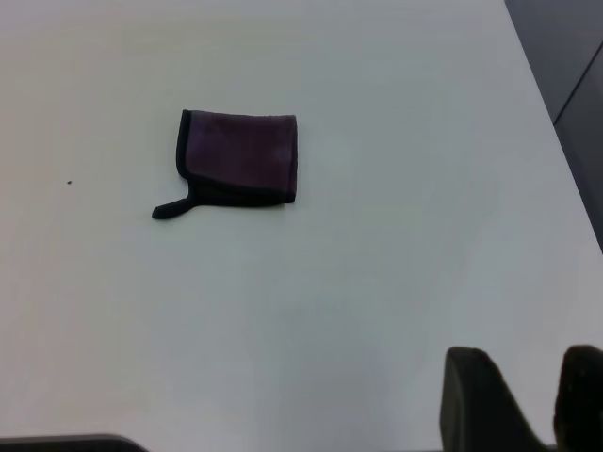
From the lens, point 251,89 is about 645 millimeters away.
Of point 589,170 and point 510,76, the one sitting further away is point 589,170.
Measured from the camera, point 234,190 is 556 millimeters away.
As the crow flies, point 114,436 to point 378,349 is 222 millimeters.
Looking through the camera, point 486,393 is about 102 millimeters away.
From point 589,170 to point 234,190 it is 696 millimeters.
